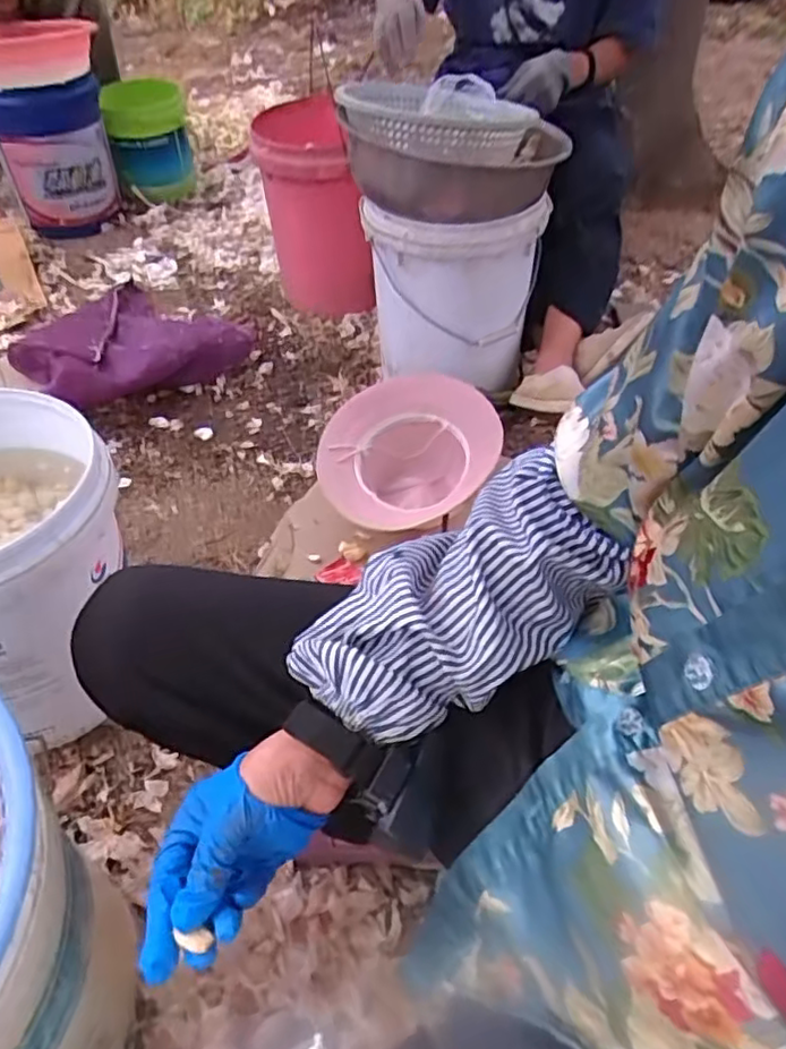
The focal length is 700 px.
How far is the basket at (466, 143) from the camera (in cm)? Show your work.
Edges: (334, 102), (570, 154)
Real size ≈ 40.1 cm
Size in pixels = √((570 − 334)² + (154 − 102)²) = 242 px
Distance = focal length × real size ÷ size in pixels = 700 × 40.1 ÷ 242 = 116.0 cm
